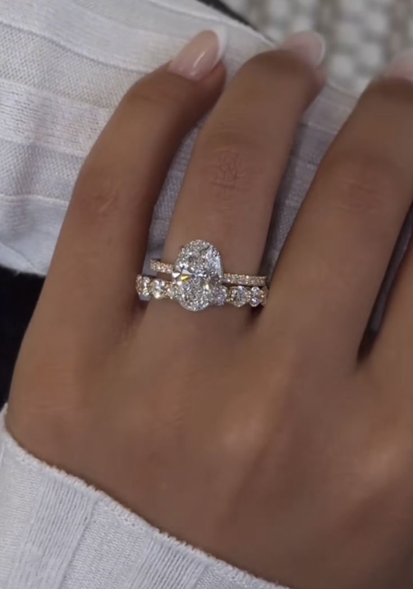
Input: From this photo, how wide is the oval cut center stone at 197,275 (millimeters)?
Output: 7 mm
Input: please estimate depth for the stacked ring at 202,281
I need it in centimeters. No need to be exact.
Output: 16 cm
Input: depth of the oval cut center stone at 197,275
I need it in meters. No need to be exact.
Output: 0.16 m
